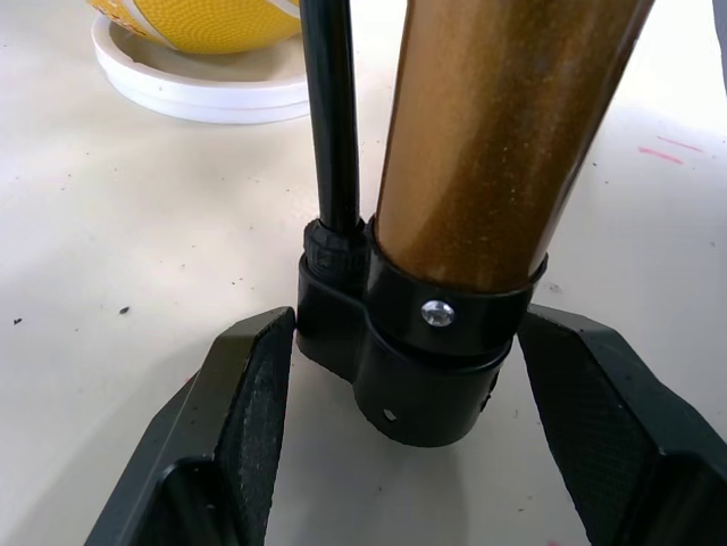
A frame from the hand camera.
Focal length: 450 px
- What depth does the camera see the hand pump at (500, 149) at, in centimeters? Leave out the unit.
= 5.5
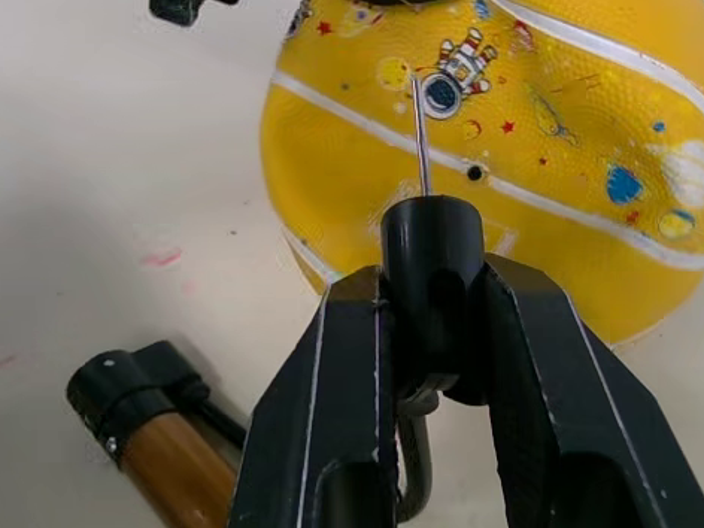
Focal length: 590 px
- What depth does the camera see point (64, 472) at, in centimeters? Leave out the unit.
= 24.3
